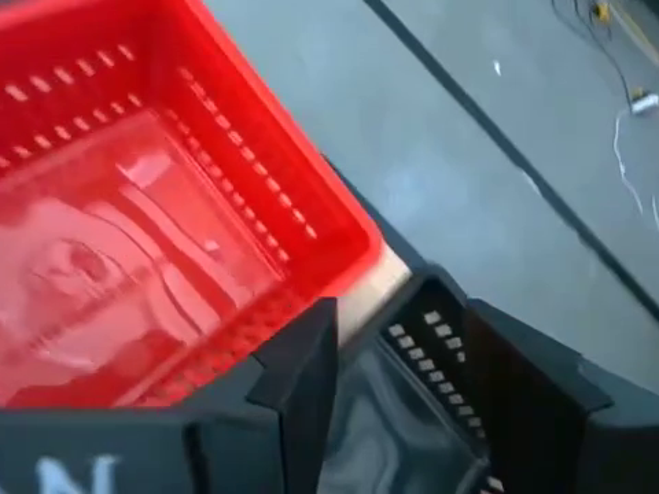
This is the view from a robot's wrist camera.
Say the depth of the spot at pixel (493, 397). 0.084 metres.
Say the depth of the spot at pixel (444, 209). 1.135 metres.
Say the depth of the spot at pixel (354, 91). 1.132 metres.
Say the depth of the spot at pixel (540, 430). 0.068 metres.
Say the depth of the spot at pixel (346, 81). 1.131 metres.
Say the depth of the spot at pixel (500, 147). 1.266 metres.
